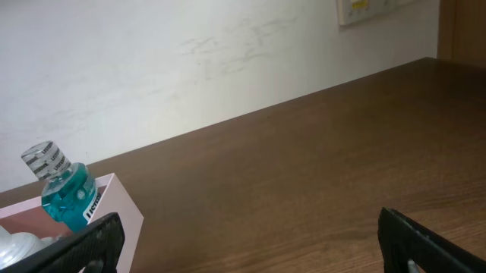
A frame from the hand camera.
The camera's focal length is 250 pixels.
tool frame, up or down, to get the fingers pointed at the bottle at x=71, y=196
Down.
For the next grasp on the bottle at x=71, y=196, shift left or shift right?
Left.
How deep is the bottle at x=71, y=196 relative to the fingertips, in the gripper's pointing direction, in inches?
5.5 in.
